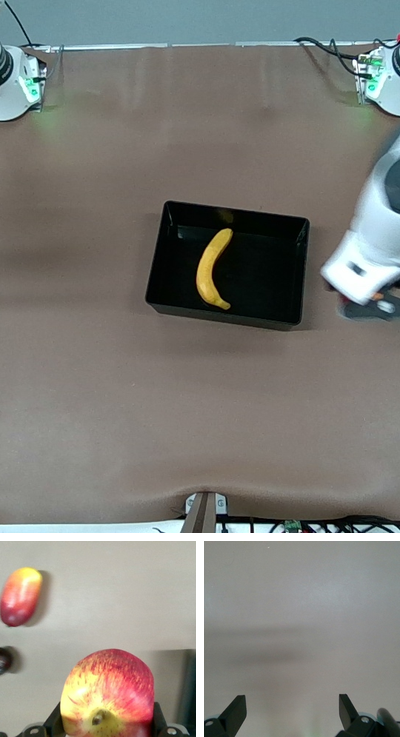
the apple near (108,702)–the point at (16,730) distance ... 45.0 cm
the point at (111,552) depth value ... 38.3 cm
further back: the point at (102,706) or the point at (157,639) ... the point at (157,639)
the apple near (108,702) observed depth ... 12.0 cm
the point at (6,701) depth value ... 48.3 cm
the point at (16,730) camera range ... 48.7 cm
